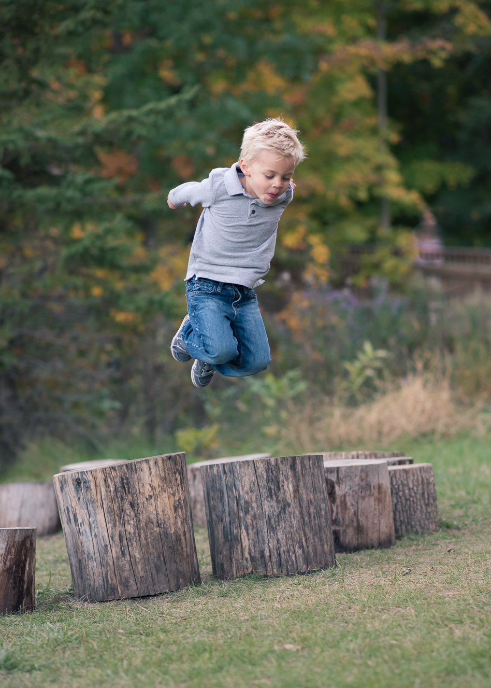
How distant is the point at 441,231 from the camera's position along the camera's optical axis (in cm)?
2263

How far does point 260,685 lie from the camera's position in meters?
3.06

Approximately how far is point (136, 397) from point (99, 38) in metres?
5.75

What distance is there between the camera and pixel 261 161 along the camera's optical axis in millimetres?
4366

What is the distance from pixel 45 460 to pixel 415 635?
7.00m

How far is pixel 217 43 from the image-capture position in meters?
14.4

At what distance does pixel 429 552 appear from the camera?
16.3ft

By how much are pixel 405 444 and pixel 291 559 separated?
468 cm

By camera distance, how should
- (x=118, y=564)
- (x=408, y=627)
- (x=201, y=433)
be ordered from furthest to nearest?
(x=201, y=433)
(x=118, y=564)
(x=408, y=627)

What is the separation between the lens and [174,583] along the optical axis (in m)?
4.50

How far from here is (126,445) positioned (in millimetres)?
10215

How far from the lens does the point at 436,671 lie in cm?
302

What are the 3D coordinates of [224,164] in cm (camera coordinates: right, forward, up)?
(-39, 1516, 325)

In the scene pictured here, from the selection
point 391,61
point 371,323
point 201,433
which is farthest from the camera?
point 391,61

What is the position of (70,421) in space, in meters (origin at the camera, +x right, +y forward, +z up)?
(-2.14, 10.17, -0.94)

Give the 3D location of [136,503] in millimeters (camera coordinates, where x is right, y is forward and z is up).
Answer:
(-577, 4403, -845)

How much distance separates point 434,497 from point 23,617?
9.27ft

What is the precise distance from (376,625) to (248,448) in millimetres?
5913

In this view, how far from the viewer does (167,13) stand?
1416cm

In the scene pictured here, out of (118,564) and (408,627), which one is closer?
(408,627)

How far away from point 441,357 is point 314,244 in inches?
145

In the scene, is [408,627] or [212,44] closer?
[408,627]

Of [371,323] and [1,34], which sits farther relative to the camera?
[371,323]
